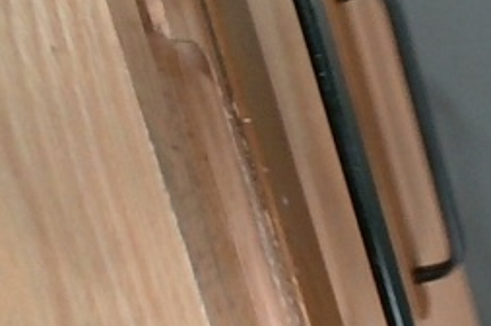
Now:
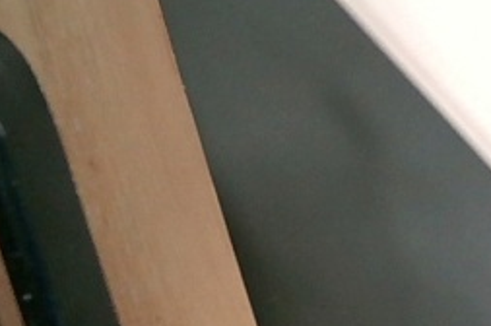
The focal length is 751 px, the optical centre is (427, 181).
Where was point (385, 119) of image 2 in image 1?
out of view
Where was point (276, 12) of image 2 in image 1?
out of view
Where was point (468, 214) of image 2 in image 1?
out of view
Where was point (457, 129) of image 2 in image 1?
out of view
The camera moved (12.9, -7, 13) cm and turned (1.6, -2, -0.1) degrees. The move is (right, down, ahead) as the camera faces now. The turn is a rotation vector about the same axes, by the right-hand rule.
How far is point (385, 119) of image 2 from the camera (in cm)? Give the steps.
In image 1: out of view, so can't triangulate
Depth by eye ≈ 38.6 cm
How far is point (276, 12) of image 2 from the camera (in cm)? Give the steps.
In image 1: out of view, so can't triangulate
Depth by eye ≈ 39.2 cm
